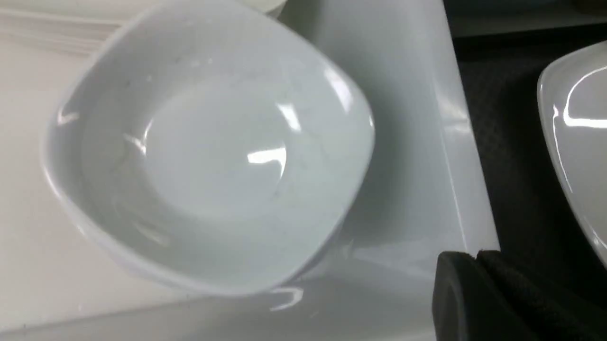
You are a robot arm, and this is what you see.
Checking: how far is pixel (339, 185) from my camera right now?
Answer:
About 0.20 metres.
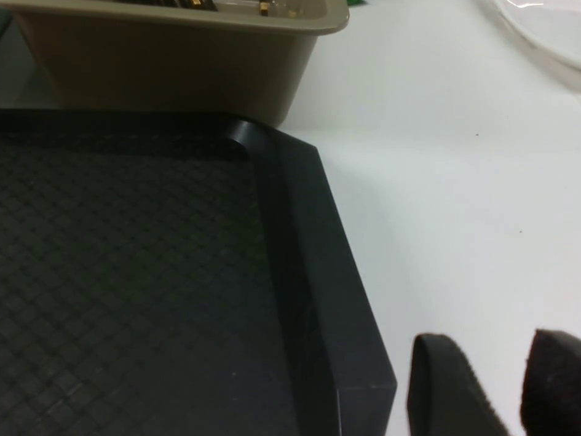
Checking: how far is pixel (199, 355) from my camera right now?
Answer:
About 0.25 metres.
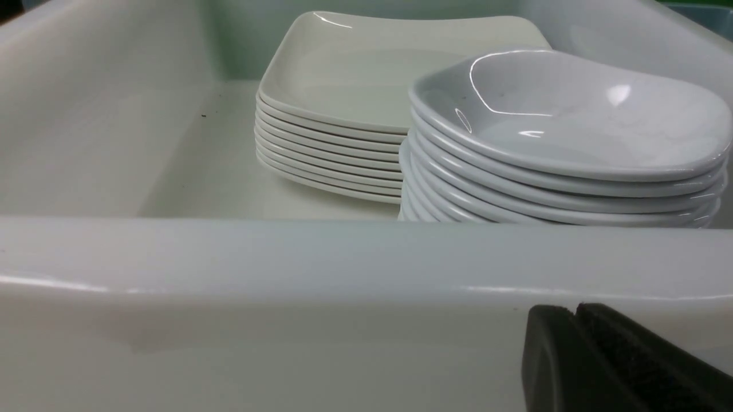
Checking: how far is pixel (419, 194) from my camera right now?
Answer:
About 0.22 metres.
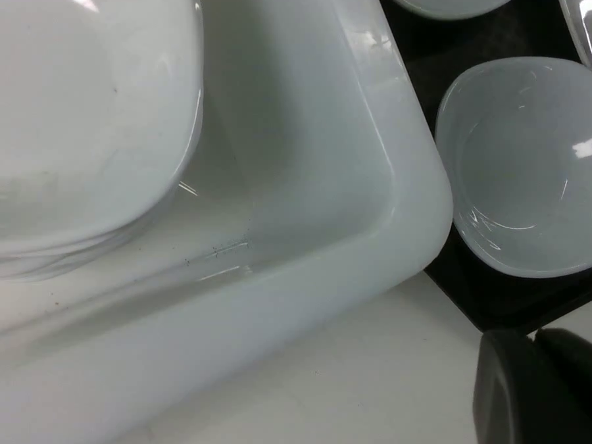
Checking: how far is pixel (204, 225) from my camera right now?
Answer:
About 0.32 metres.
